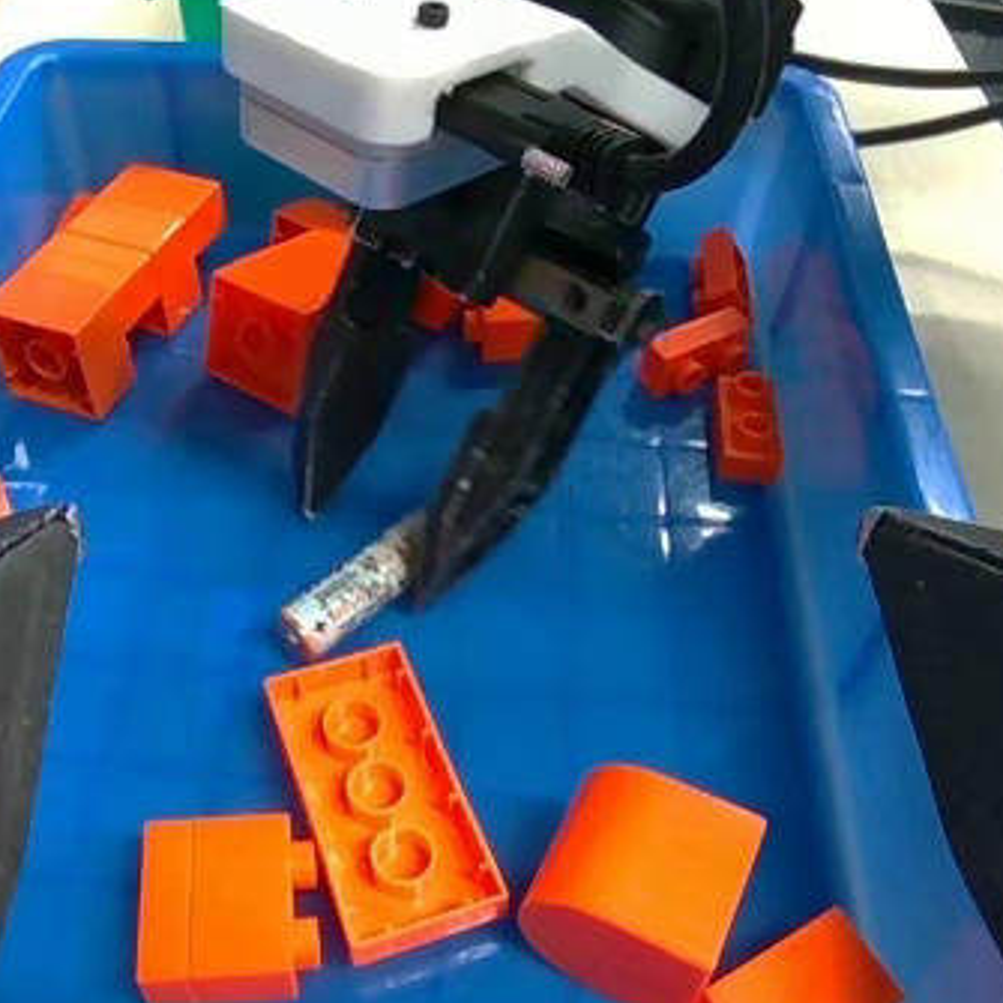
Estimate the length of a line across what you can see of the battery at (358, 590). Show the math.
Actual span: about 3.6 cm
Opposite edges: (287, 642), (421, 546)
Span in pixels = sqrt((421 - 287)^2 + (642 - 546)^2) = 165 px
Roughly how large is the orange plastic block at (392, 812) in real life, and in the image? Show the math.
Actual span: about 5.7 cm
Opposite edges: (341, 658), (435, 940)
Span in pixels = sqrt((435 - 341)^2 + (940 - 658)^2) = 297 px
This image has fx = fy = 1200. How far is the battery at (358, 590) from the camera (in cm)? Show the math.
Depth = focal length * actual span / span in pixels = 1200 * 3.6 / 165 = 26.2 cm
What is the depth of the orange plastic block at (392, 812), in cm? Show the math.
Depth = focal length * actual span / span in pixels = 1200 * 5.7 / 297 = 23.0 cm
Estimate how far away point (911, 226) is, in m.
0.37
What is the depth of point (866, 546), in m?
0.10
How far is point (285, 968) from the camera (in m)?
0.20
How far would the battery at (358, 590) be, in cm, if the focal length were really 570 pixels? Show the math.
Depth = focal length * actual span / span in pixels = 570 * 3.6 / 165 = 12.4 cm
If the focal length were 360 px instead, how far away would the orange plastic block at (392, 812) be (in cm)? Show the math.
Depth = focal length * actual span / span in pixels = 360 * 5.7 / 297 = 6.9 cm
